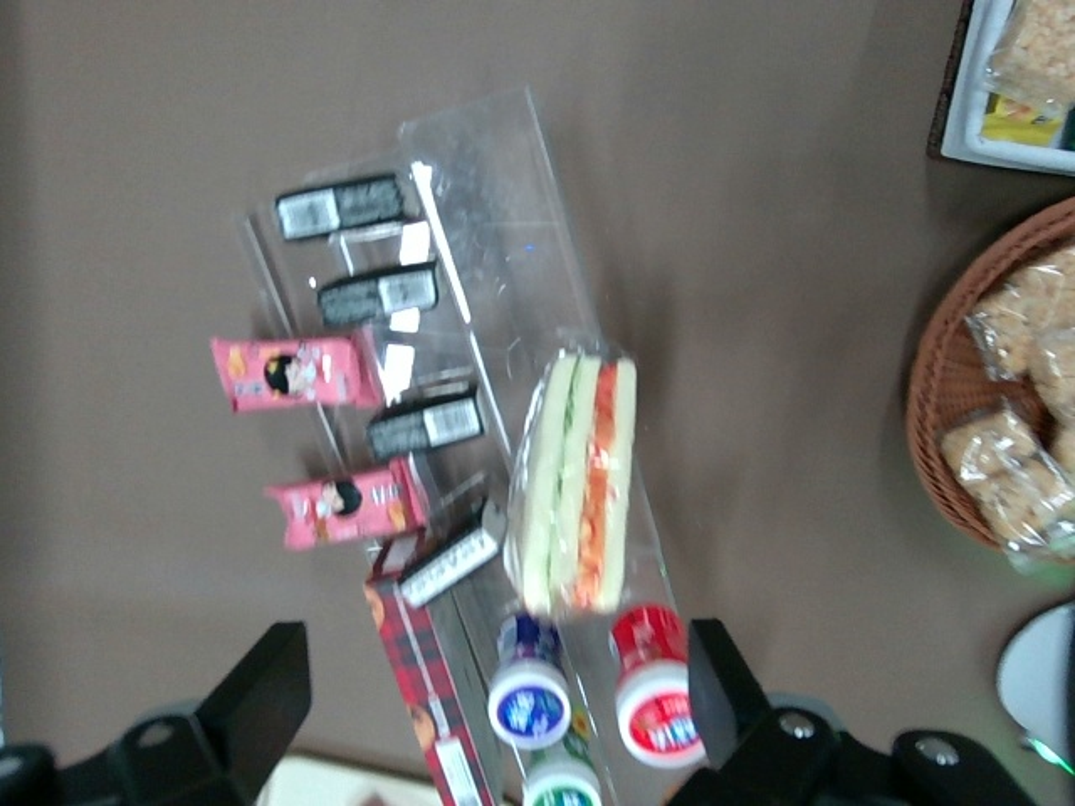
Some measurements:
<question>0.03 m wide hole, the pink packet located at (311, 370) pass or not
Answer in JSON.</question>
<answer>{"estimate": false}</answer>
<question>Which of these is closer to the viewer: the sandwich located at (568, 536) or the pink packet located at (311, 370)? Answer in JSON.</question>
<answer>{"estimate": "sandwich"}</answer>
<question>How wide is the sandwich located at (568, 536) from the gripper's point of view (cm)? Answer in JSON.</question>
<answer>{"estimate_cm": 5.9}</answer>
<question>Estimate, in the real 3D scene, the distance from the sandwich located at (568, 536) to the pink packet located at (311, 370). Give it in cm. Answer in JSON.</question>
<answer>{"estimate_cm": 25.4}</answer>
